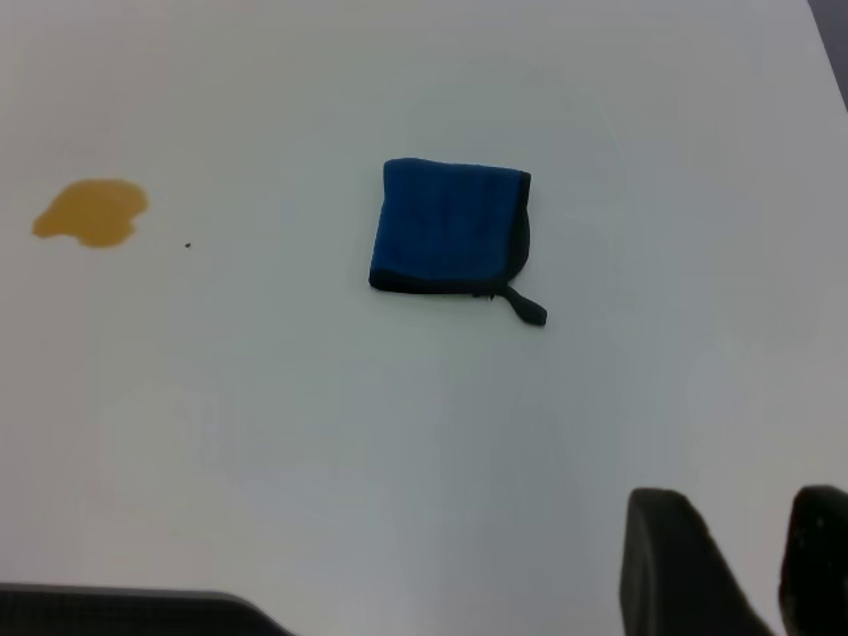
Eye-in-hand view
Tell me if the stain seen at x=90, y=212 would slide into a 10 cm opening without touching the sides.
Yes

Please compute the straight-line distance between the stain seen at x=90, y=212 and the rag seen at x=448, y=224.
It comes to 26.4 cm.

